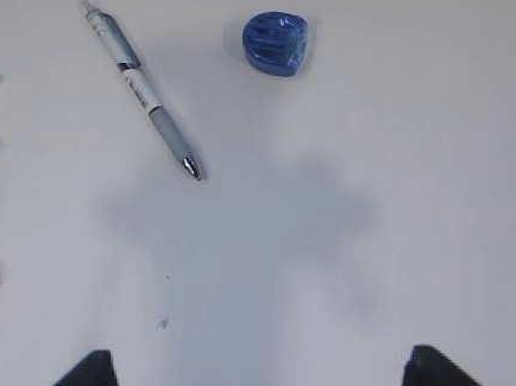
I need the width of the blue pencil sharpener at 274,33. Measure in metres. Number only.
0.04
